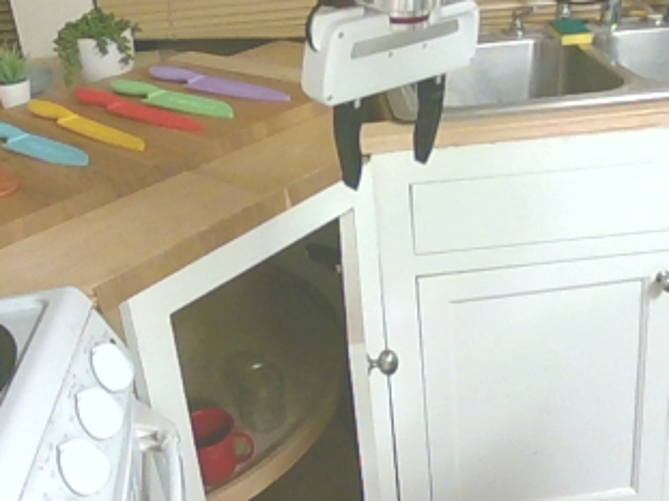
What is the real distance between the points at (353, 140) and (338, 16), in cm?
12.6
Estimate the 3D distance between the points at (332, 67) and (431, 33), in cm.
12.3
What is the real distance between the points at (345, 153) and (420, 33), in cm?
13.7
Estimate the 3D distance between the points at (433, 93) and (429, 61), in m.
0.043
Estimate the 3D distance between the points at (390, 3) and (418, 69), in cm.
9.0
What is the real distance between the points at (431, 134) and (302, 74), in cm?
17.4
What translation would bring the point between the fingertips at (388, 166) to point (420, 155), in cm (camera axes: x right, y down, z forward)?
3.4, -1.1, 1.9
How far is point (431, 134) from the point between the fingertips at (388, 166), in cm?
5.6
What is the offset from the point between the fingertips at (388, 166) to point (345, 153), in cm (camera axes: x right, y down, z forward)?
-4.2, -1.3, -3.8
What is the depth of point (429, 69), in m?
0.831
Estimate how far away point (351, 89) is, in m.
0.772
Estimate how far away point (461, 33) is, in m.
0.844
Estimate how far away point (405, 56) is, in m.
0.803
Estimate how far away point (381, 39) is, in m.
0.779
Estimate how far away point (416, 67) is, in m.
0.818
